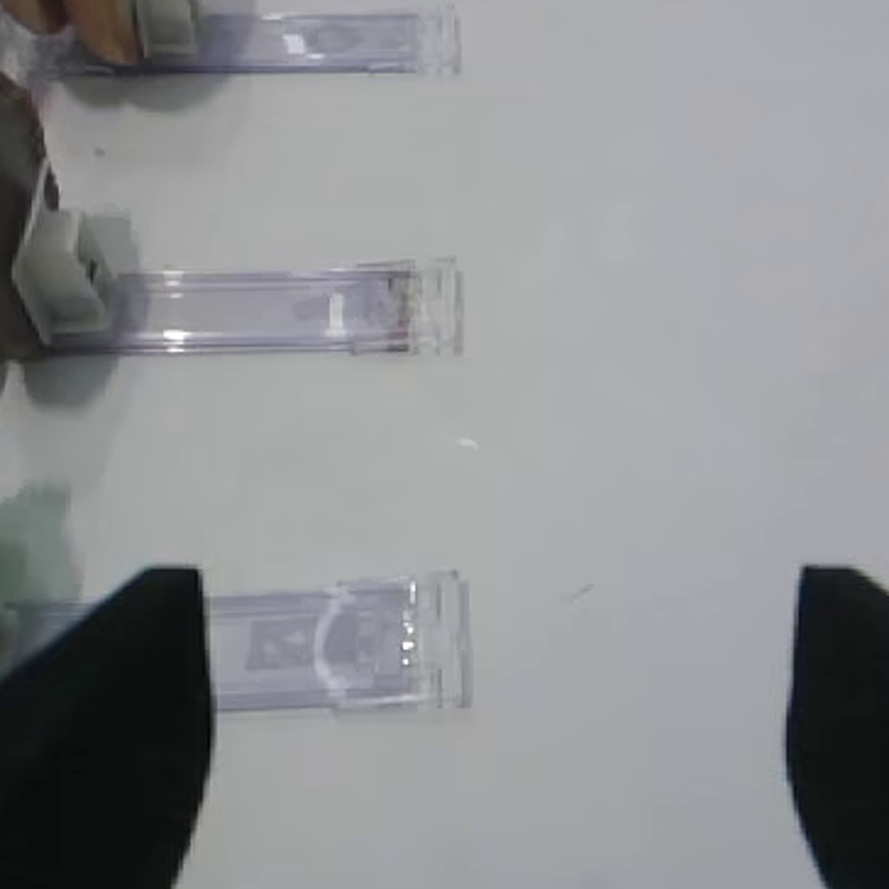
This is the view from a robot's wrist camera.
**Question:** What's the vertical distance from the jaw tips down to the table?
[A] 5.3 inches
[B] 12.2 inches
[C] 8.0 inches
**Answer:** [C]

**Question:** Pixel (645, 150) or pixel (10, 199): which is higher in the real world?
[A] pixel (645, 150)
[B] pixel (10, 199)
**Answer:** [B]

